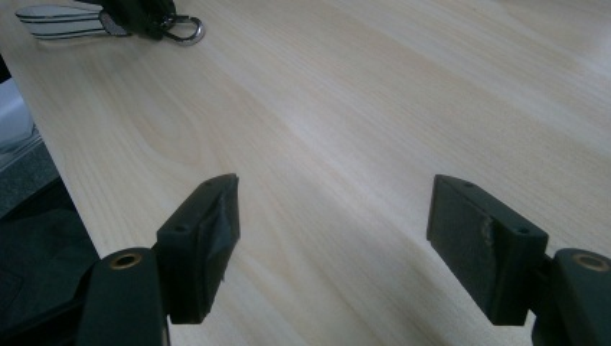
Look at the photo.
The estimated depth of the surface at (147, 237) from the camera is 15.0 cm.
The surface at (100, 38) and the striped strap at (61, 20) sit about 2.7 cm from each other.
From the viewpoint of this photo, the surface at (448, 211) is 8.8 cm away.
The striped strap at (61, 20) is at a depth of 22.5 cm.
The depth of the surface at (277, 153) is 15.8 cm.
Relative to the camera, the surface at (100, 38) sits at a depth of 22.9 cm.
